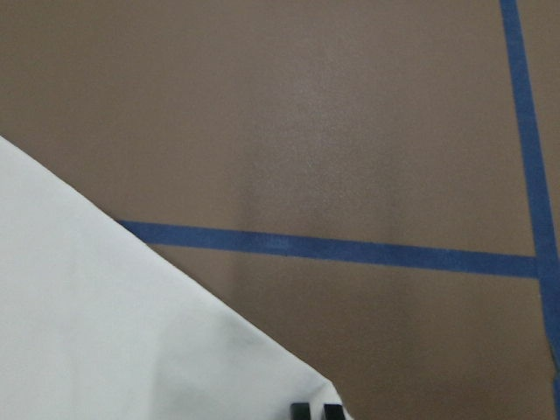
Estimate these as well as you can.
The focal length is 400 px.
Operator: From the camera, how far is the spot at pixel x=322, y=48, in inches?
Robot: 9.0 inches from the camera.
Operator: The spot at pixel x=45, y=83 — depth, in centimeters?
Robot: Around 22.4 centimeters.
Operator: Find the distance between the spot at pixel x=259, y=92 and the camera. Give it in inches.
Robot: Depth: 8.6 inches.
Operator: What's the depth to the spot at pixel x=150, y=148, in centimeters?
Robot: About 20.6 centimeters.
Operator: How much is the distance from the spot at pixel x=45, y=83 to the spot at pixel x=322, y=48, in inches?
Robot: roughly 6.1 inches
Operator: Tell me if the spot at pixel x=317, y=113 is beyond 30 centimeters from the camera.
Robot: nope
